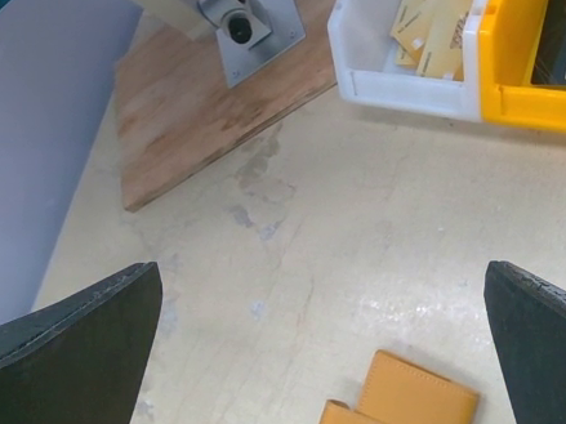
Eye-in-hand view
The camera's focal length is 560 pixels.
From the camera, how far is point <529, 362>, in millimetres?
112 millimetres
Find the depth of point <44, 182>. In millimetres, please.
750 millimetres
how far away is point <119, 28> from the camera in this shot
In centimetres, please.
79.1 centimetres
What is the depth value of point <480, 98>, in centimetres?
36.9 centimetres
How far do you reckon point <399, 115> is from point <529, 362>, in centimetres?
37.6 centimetres
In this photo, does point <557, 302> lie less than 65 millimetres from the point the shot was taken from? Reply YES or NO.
NO
